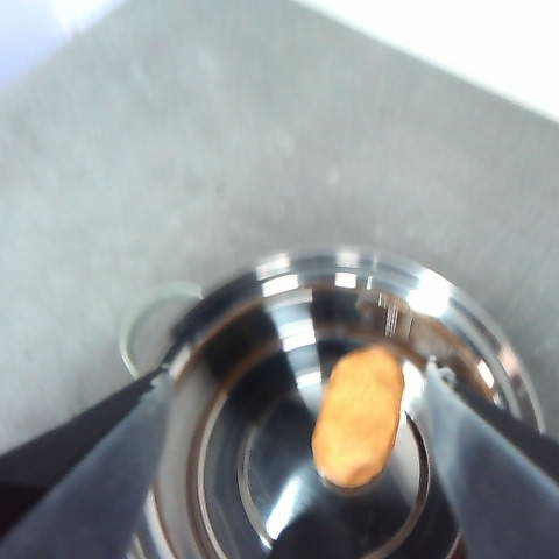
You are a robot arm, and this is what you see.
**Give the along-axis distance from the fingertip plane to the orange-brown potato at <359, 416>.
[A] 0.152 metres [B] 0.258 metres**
A

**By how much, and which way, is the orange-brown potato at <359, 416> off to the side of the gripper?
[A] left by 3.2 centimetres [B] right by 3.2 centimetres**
B

